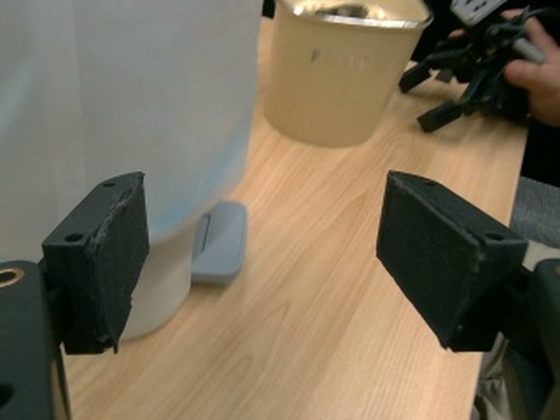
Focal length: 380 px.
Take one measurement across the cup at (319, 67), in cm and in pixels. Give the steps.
Actual size ≈ 12.6 cm
Edges: (269, 62), (400, 76)
Apparent size = √((400 − 269)² + (76 − 62)²) = 132 px
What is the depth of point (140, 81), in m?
0.112
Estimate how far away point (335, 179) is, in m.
0.374
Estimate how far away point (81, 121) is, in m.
0.110
